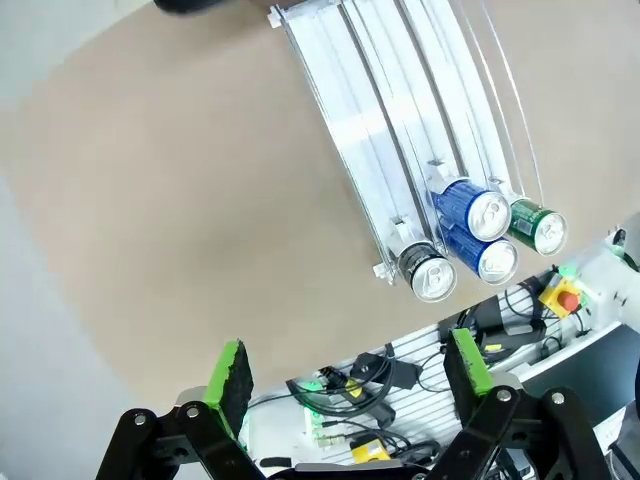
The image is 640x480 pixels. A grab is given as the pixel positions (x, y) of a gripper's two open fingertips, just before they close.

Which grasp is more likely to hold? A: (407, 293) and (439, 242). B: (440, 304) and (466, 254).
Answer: A

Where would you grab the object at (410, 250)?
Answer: [[399, 287], [445, 244]]

